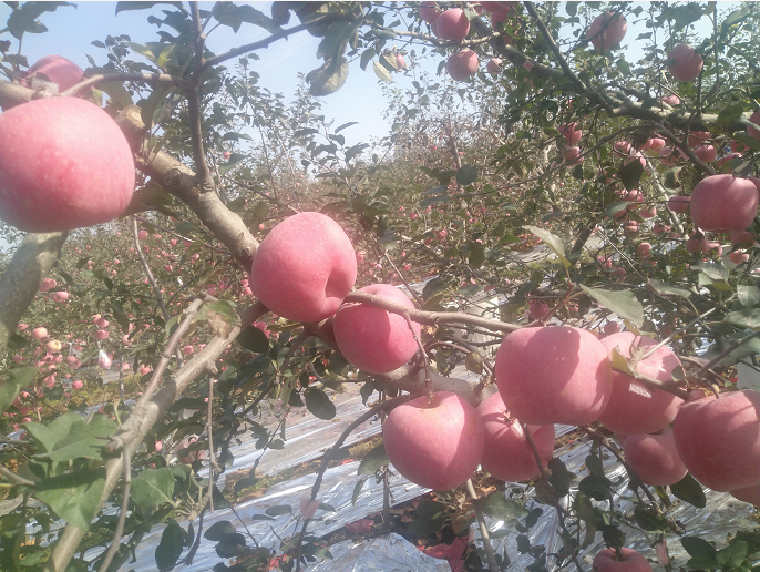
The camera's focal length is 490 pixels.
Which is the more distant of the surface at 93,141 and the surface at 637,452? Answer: The surface at 637,452.
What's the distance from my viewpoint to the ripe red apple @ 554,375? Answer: 371 millimetres.
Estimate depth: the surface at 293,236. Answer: 439 millimetres.
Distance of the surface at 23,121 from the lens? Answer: 328 millimetres.
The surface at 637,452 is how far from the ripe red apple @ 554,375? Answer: 222 millimetres.
